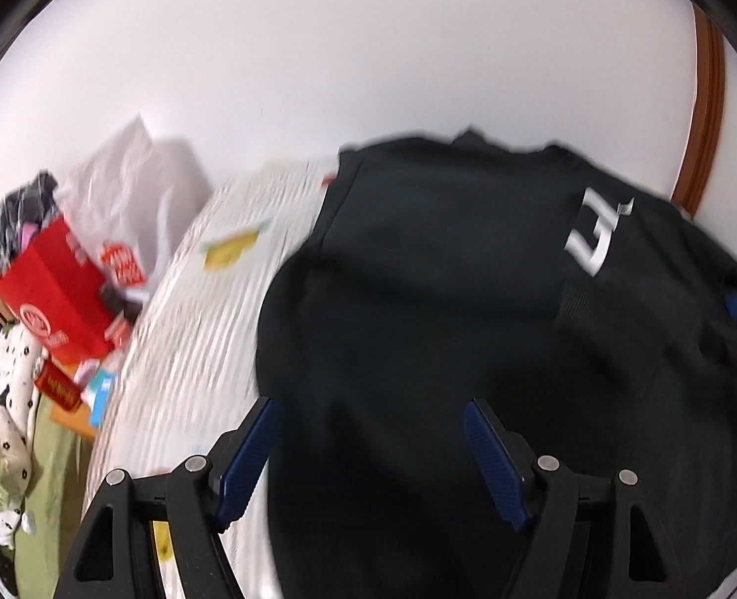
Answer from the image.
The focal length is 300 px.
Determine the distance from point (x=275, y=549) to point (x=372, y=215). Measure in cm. About 24.6 cm.
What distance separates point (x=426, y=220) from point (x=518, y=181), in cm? About 16.7 cm.
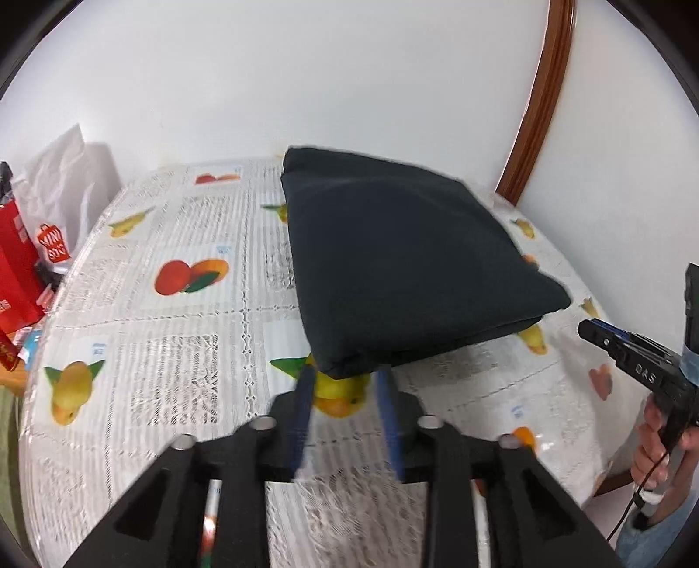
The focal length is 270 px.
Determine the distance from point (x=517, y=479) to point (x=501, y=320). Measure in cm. About 17.3 cm.
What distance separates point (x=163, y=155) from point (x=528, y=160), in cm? About 86.4 cm.
